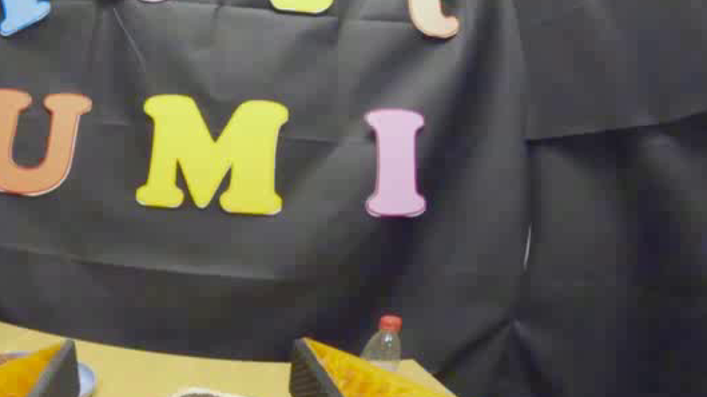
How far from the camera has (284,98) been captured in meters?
1.021

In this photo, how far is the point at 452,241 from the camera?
111.3 centimetres

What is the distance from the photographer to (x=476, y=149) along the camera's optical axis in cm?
114.6

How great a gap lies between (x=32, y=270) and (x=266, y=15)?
95.3 cm

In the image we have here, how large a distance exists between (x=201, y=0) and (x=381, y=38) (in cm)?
50.1

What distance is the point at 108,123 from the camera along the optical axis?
872mm

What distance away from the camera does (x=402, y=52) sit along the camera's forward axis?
44.49 inches

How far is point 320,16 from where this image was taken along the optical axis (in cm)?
106.7

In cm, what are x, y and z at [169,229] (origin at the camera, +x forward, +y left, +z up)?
(91.7, 41.4, -8.6)

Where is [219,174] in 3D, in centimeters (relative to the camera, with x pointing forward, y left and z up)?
(96.2, 30.7, 6.3)

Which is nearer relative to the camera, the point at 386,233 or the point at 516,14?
the point at 386,233

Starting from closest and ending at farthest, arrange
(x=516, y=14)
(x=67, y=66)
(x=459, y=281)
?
(x=67, y=66) < (x=459, y=281) < (x=516, y=14)

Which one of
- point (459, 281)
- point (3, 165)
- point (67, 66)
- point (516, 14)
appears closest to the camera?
point (3, 165)

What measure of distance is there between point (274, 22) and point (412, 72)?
0.401 meters

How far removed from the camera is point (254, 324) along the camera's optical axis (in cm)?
96.5

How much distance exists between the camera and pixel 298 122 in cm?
102.9

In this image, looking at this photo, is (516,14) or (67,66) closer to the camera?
(67,66)

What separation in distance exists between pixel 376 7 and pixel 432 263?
80.4 cm

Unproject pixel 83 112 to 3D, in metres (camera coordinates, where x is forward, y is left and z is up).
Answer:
(0.849, 0.624, 0.229)

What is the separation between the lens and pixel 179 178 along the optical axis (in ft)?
3.070

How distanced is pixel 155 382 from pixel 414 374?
0.506 m

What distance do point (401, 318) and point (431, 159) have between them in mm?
467
